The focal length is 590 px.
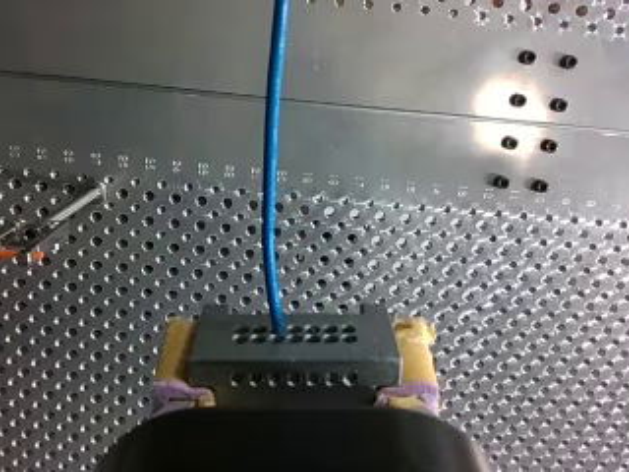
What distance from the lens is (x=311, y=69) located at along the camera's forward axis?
0.430 m

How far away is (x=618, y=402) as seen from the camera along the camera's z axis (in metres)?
0.521

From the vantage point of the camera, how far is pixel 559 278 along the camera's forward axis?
486 mm

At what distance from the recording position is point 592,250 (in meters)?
0.481

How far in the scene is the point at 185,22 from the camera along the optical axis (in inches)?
16.42

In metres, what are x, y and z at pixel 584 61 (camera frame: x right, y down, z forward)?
(0.194, -0.125, 0.440)

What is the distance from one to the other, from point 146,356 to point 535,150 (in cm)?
35.1

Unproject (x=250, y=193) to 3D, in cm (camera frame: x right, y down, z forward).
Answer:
(-4.9, -3.2, 45.3)

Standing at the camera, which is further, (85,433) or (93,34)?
(85,433)

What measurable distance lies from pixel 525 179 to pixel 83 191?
33.7cm

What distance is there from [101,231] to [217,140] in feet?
0.380

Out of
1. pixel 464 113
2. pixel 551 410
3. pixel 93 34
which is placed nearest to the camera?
pixel 93 34

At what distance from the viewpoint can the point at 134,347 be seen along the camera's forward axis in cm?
48.8

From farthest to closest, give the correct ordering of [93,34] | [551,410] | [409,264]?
[551,410] → [409,264] → [93,34]

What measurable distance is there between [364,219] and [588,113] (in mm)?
181

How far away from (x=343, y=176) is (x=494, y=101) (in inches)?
4.81

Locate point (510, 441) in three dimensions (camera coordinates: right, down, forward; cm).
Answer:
(17.2, 18.2, 52.8)

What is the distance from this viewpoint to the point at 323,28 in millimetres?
423

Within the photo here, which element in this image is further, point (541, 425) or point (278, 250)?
point (541, 425)

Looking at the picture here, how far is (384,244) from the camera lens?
0.471 meters

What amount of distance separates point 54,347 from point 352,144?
0.963 ft

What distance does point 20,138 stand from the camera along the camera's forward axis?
1.419ft

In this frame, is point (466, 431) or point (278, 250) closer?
point (278, 250)
